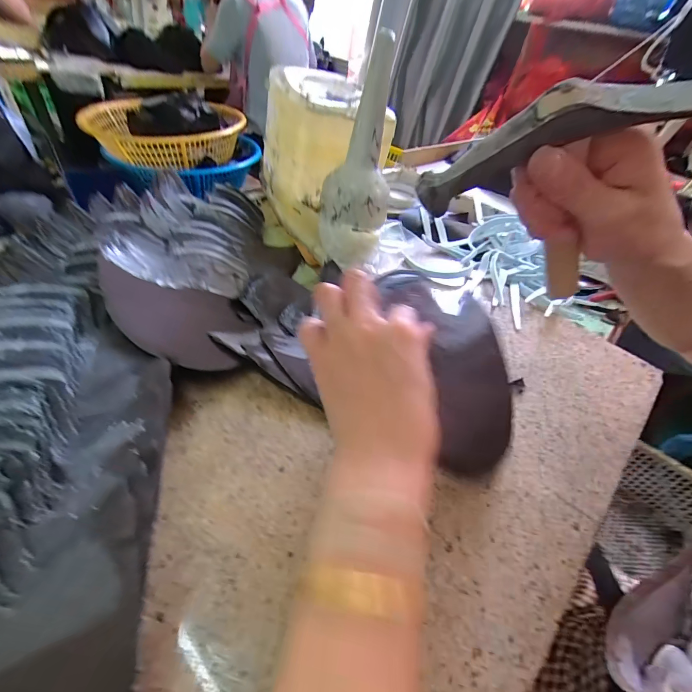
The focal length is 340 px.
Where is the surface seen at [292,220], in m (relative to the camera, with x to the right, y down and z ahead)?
(-0.075, -0.176, 0.480)

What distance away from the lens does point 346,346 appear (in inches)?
7.85

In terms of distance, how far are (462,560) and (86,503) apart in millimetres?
241

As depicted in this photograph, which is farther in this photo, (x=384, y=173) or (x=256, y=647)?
(x=384, y=173)

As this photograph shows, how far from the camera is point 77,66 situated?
1094 mm

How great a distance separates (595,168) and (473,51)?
2.279m

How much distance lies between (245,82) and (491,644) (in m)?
1.799

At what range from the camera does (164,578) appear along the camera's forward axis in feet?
0.694

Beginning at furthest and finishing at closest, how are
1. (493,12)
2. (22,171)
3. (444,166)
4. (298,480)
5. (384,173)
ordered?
(493,12), (22,171), (444,166), (384,173), (298,480)

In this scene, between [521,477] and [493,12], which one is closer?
[521,477]

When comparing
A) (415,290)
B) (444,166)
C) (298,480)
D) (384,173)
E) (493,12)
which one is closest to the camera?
(298,480)

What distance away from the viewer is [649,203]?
0.175 m

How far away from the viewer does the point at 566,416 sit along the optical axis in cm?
34.7

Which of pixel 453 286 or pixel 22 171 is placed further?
pixel 22 171

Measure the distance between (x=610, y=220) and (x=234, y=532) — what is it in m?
0.297

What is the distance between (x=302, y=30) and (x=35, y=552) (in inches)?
68.13

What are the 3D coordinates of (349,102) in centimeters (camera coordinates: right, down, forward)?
(0.4, -29.1, 40.8)

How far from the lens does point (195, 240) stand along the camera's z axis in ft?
1.357

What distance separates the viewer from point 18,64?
42.33 inches

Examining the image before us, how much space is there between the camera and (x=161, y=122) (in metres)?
1.054

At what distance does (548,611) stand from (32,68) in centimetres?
177.0

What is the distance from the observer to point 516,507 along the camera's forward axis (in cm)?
27.2

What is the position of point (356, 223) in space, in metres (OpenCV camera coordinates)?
(0.012, -0.151, 0.418)
